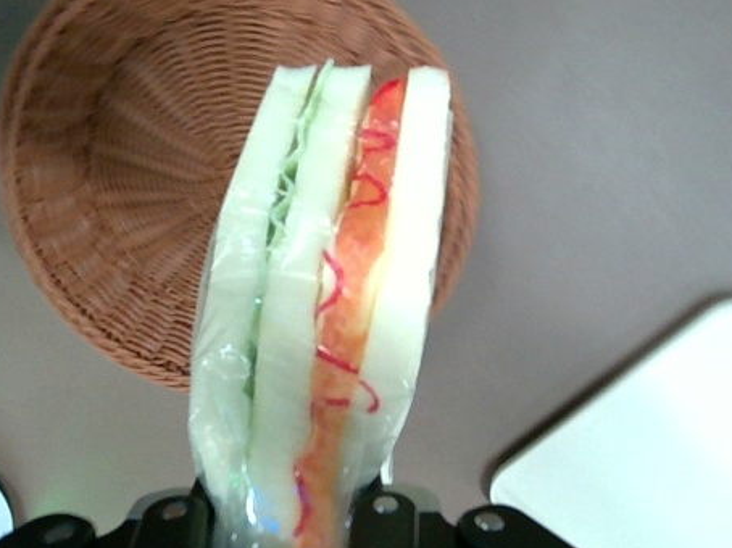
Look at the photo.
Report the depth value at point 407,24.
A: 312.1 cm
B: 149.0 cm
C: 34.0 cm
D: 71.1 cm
C
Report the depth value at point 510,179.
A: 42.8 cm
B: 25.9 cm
A
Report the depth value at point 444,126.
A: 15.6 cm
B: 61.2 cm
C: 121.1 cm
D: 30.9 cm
A
